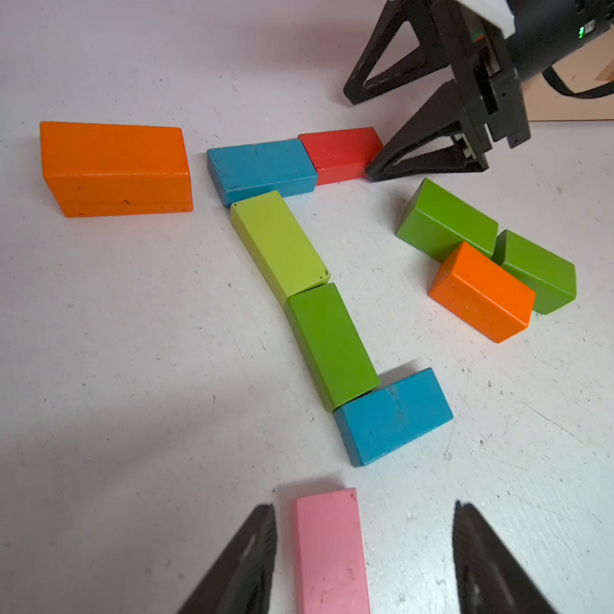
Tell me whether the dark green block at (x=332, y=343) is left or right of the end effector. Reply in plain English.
Left!
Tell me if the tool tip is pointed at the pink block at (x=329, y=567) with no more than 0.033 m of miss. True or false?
false
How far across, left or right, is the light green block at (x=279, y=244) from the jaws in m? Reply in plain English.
Looks like 0.046 m left.
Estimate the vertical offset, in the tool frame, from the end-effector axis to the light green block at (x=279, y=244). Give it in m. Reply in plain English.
Estimate: 0.031 m up.
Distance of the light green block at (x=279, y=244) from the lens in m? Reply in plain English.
Maybe 0.202 m.
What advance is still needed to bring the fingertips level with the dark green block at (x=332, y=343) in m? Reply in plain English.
Around 0.103 m forward.
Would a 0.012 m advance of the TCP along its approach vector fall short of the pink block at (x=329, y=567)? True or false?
true
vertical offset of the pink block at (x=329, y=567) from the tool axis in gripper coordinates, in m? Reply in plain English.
You'd move 0.069 m down.
